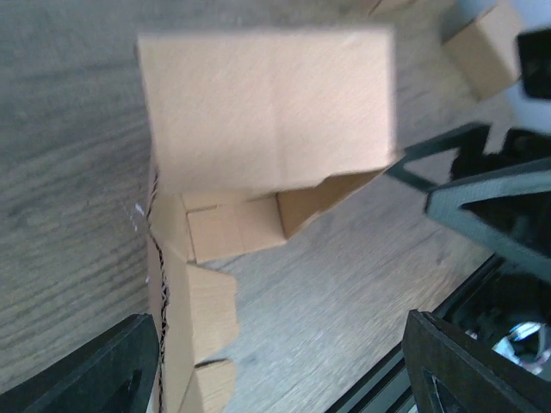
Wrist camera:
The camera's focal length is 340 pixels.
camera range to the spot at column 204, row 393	29.6 cm
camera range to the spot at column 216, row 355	30.7 cm
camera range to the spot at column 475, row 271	46.4 cm
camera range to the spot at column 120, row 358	7.4 cm
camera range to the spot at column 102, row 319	27.8 cm
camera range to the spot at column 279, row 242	33.7 cm
